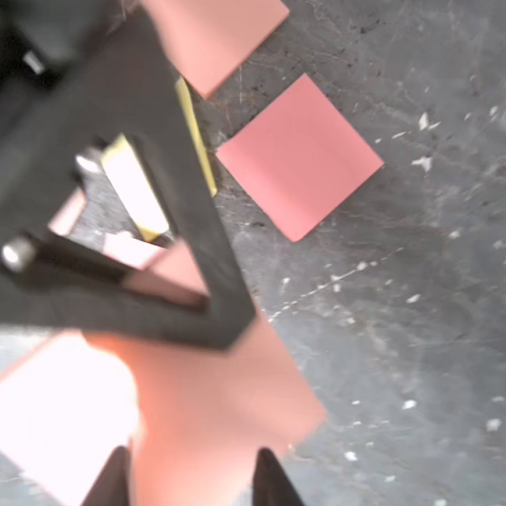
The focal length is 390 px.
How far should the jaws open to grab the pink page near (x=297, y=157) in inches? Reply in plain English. Best guess: 3.0 inches.
